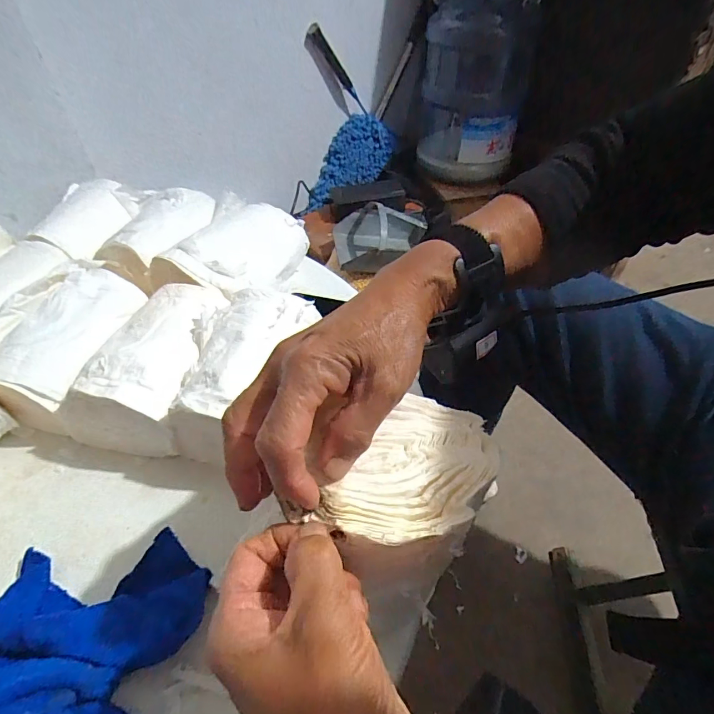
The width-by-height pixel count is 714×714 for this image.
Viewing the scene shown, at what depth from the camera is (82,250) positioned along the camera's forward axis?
58.2 centimetres

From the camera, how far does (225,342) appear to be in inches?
15.60

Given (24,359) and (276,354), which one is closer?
(276,354)

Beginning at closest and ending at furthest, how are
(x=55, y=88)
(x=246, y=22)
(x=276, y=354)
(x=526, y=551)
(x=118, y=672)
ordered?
(x=276, y=354)
(x=118, y=672)
(x=55, y=88)
(x=526, y=551)
(x=246, y=22)

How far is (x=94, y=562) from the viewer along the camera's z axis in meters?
0.358

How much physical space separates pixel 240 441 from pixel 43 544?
27.0 cm

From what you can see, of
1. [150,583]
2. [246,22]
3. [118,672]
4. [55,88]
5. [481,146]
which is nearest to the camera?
[118,672]

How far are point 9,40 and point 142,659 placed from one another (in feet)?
2.348

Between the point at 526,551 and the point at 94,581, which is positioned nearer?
the point at 94,581

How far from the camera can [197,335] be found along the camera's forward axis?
0.425m

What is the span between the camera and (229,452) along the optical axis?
0.231m

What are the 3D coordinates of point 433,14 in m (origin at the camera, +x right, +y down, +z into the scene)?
(0.173, -0.776, 0.979)

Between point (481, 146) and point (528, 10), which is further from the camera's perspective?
point (481, 146)

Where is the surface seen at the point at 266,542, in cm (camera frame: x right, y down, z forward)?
(-4.6, 9.4, 22.1)

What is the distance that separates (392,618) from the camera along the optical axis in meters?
0.321

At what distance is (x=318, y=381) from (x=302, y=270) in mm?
428

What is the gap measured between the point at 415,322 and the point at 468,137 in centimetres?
97.8

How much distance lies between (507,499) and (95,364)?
68.6 cm

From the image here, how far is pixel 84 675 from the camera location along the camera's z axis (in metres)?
0.275

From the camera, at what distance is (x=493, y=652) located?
63.3cm

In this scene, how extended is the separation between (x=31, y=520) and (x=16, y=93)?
56.3 cm

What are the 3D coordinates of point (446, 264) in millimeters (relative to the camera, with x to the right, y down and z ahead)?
(53, -55, 256)

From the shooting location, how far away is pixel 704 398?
375 millimetres
